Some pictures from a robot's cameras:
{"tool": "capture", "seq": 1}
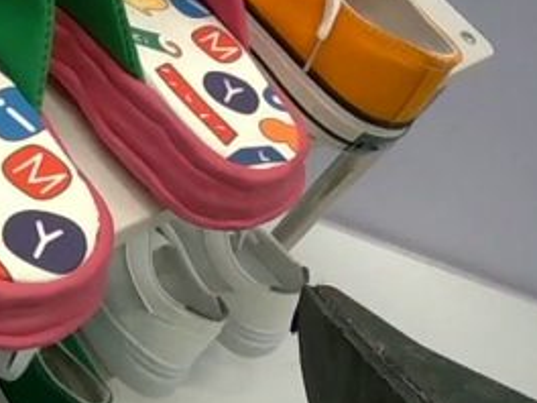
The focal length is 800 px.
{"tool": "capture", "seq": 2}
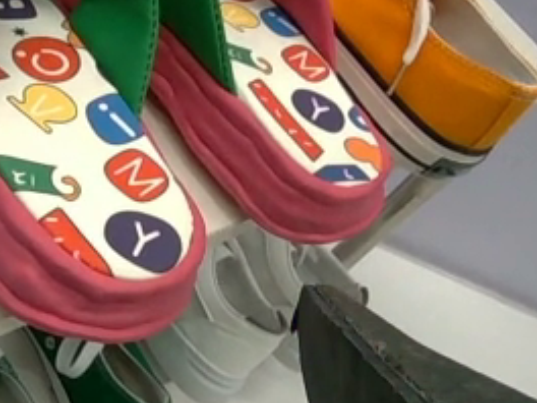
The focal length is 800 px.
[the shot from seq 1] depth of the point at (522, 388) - 36.1 inches
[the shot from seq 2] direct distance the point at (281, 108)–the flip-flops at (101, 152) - 3.6 inches
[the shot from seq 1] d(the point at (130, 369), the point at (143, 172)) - 11.5 inches
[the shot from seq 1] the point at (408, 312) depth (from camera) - 35.3 inches
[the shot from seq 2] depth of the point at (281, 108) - 13.2 inches
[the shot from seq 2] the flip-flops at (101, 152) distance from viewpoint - 10.6 inches
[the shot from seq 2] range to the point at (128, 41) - 11.6 inches
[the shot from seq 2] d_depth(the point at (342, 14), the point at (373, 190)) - 3.2 inches
